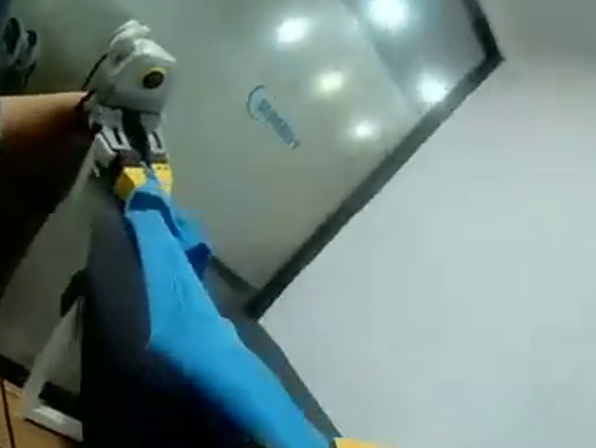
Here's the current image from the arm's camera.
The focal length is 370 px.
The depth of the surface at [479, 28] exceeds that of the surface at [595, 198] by 1.8 feet.
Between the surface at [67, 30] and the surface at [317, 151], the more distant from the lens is the surface at [317, 151].
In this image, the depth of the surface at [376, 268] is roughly 3.7 feet.
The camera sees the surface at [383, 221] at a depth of 4.1 feet.
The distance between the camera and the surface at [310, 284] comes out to 4.2 feet.
